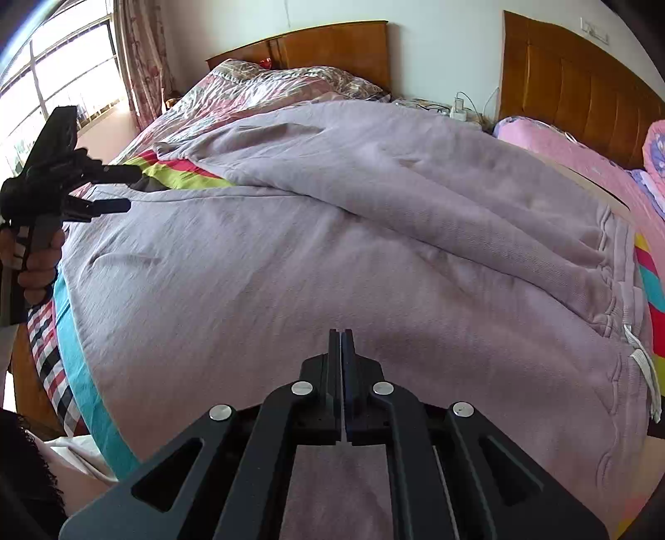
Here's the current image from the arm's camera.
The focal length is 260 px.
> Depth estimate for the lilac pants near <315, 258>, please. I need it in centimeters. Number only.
20.4
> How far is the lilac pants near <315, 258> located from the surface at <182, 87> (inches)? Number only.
110.2
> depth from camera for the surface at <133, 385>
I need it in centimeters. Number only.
15.0
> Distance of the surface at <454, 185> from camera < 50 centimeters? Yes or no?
yes
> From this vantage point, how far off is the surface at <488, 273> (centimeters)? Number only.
17.1
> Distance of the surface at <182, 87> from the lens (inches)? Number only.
66.3
